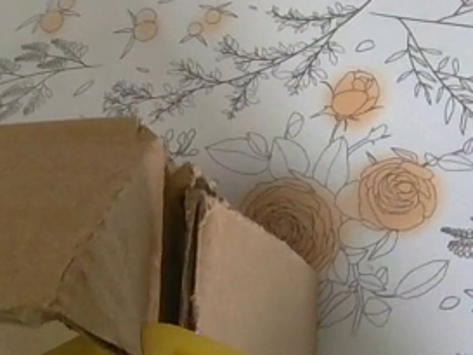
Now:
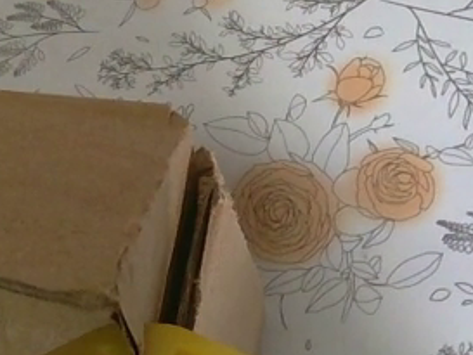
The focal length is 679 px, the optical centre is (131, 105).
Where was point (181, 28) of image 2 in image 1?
[178, 56]
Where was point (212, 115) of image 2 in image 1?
[213, 138]
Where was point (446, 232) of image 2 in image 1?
[451, 239]
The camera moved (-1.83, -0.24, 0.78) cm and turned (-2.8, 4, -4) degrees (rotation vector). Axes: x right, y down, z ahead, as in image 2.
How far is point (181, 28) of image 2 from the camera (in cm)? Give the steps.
Match in image 1: (178, 56)
Lens distortion: small
With the camera's turn undone = (178, 56) rotated by (2.8, -4, 4) degrees = (135, 24)
Disparity in x = 135 - 181 = -46 px
Pixels from centre = 135 - 131 = 4 px
Depth = (focal length * move right - pixels from centre * move ahead) / disparity = (679 * (-1.83) - 4 * 0.78) / (-46) = (-1242.57 - 3.12) / (-46) = -1245.69 / (-46) = 27.1 cm
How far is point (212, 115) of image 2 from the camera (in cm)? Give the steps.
Match in image 1: (213, 138)
Lens distortion: small
With the camera's turn undone = (213, 138) rotated by (2.8, -4, 4) degrees = (164, 109)
Disparity in x = 164 - 212 = -48 px
Pixels from centre = 164 - 131 = 33 px
Depth = (focal length * move right - pixels from centre * move ahead) / disparity = (679 * (-1.83) - 33 * 0.78) / (-48) = (-1242.57 - 25.74) / (-48) = -1268.31 / (-48) = 26.4 cm
